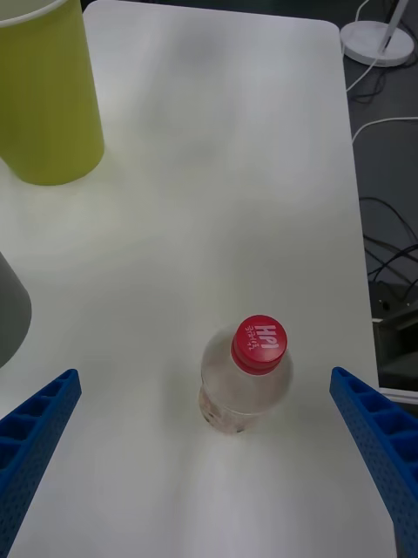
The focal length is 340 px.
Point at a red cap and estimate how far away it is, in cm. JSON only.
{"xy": [257, 345], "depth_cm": 19.4}
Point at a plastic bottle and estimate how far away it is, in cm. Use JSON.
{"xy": [239, 377], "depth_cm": 21.9}
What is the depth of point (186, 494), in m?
0.338
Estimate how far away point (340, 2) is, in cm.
249.6
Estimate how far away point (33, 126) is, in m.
0.435
